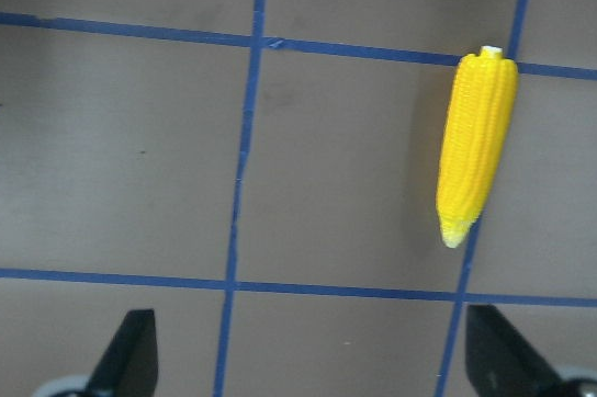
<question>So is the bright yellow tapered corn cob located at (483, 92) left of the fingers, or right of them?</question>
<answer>Right.</answer>
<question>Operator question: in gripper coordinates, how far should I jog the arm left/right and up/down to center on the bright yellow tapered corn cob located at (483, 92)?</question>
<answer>Right 0.166 meters, up 0.065 meters.</answer>
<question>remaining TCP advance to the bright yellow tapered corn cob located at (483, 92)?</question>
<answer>Roughly 0.281 meters.</answer>
